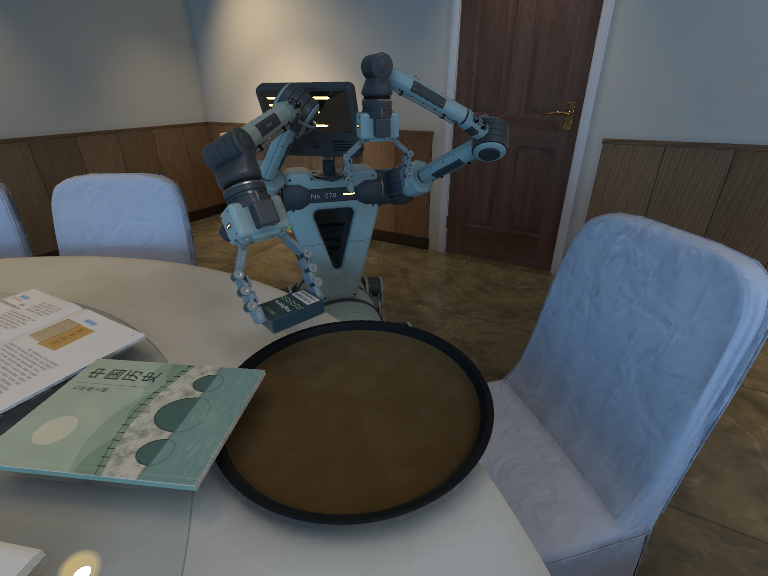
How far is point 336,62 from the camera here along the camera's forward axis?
295.1 cm

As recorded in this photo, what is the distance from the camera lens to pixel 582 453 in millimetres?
805

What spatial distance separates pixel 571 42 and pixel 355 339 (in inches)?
93.78

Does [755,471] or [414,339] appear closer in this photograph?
[414,339]

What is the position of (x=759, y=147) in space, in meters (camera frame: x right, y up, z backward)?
(1.886, 0.706, -1.993)

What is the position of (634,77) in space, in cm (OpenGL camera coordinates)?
(135.0, 113.5, -213.9)

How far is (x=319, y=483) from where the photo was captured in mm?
450

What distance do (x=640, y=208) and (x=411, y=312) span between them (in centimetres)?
149.4

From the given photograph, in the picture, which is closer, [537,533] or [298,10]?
[537,533]

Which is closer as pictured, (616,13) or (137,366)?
(137,366)

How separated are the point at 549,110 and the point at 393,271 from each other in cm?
140.2

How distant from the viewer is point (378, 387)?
59.3 cm

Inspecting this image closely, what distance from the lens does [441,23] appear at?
249.9 cm

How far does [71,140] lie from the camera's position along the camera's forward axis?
9.574ft

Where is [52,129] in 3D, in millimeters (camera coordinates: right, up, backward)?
(-2354, 1125, -2817)

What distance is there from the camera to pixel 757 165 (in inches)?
79.80

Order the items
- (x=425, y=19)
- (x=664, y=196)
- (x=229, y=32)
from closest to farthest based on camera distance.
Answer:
(x=664, y=196) < (x=425, y=19) < (x=229, y=32)

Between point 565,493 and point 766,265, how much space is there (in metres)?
2.309

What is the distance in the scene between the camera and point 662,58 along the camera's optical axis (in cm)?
205.4

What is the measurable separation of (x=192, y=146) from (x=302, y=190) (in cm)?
323.6

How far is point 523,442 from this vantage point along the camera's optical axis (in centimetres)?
85.8

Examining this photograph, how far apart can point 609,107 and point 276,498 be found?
2.605m

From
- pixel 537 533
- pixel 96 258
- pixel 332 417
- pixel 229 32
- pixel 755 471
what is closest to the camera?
pixel 332 417
